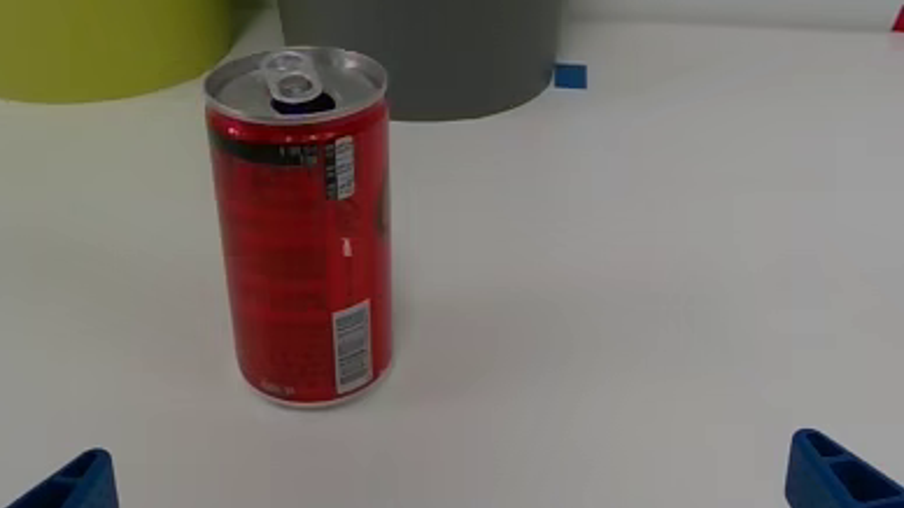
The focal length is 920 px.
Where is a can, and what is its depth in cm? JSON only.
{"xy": [299, 161], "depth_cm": 24.5}
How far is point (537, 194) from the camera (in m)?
0.418
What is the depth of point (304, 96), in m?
0.259
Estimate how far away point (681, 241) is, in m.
0.385
